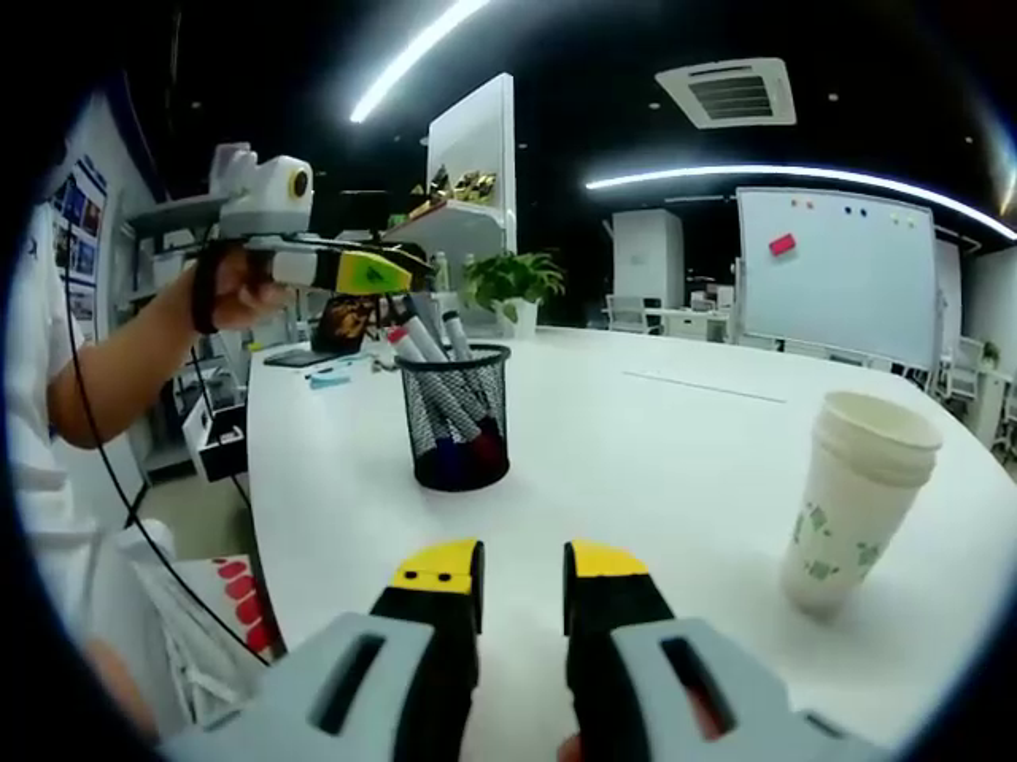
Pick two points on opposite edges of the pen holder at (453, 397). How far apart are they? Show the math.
Physical span ≈ 7.2 cm
Edge pixels: (408, 427), (504, 411)
Apparent span = √((504 - 408)² + (427 - 411)²) = 97 px
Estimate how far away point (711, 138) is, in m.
2.458
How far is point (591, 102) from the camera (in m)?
2.327
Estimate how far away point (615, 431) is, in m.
0.341
